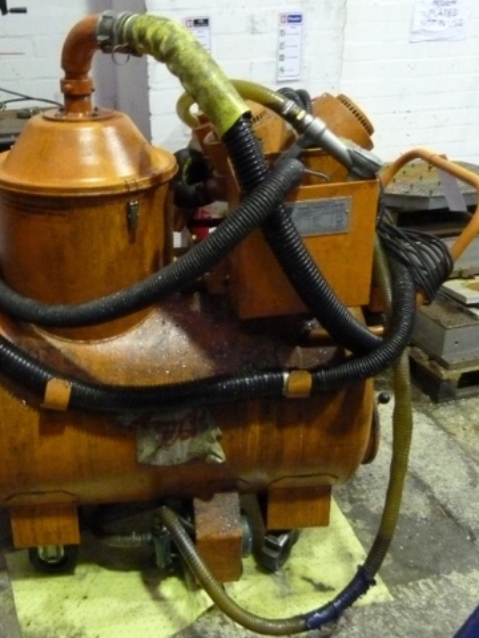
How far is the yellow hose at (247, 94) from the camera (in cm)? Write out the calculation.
Endpoints: (176, 110), (302, 99)
Actual size ≈ 27.5 cm
Size in pixels = √((302 - 176)² + (110 - 99)²) = 126 px
Focal length ≈ 610 px
Depth = focal length × actual size / size in pixels = 610 × 27.5 / 126 = 133.1 cm
